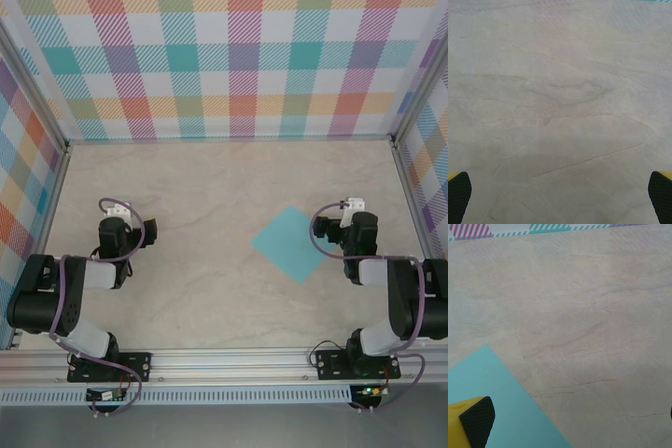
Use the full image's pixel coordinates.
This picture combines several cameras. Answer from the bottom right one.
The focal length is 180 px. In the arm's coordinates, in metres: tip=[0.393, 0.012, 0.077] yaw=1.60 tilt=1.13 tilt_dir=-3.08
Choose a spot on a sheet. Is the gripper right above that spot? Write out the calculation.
Sheet: pixel (505, 394)
Spot straight below the gripper: (589, 433)
Gap right in the picture ≈ -0.077 m
Gap up in the picture ≈ 0.034 m
Picture right, in the arm's axes = (cos(yaw), sin(yaw)) = (cos(1.60), sin(1.60)) = (-0.029, 1.000)
Picture up, in the arm's axes = (-sin(yaw), cos(yaw)) = (-1.000, -0.029)
Move = gap right · picture right + gap up · picture up = -0.077 · (-0.029, 1.000) + 0.034 · (-1.000, -0.029) = (-0.032, -0.078) m
Target = tip + move = (0.393, 0.012) + (-0.032, -0.078) = (0.361, -0.066) m
Length of the move = √((-0.032)² + (-0.078)²) = 0.084 m
Lined up (within 0.02 m)? 0.084 ≥ 0.02, so no
